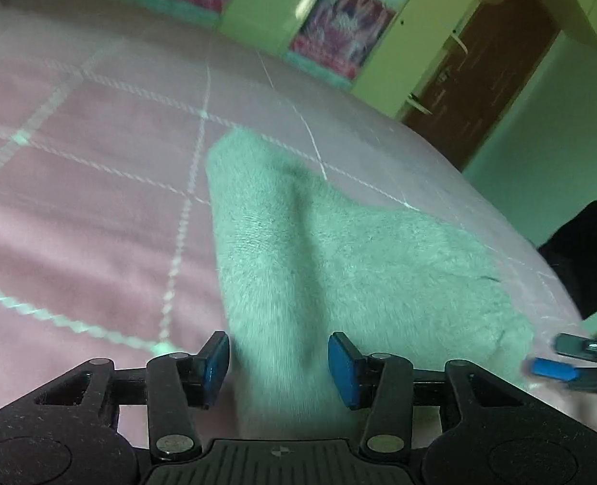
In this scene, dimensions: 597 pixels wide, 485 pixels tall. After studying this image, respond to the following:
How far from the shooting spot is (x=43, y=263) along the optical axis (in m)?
0.146

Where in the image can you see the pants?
[328, 258]

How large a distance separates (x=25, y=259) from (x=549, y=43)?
3494mm

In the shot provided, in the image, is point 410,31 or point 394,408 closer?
point 394,408

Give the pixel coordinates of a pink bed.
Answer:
[40,191]

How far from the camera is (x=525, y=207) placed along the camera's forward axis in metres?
2.341

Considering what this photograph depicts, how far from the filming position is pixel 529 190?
91.98 inches

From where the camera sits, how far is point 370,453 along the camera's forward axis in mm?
59

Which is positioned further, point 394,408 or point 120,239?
point 120,239

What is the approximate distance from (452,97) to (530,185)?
91.0 centimetres

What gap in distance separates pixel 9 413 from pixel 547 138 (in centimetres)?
311.3

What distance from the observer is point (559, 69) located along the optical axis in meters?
2.146

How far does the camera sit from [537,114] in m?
2.341

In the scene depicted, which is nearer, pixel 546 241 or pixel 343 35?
pixel 343 35

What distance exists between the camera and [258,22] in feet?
4.961

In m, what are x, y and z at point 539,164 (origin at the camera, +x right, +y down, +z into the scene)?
(1.879, -0.620, 2.289)

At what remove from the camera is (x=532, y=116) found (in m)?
2.383

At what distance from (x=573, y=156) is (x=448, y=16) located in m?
1.409

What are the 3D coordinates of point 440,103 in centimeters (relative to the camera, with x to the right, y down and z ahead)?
(109.0, -107.0, 245.7)
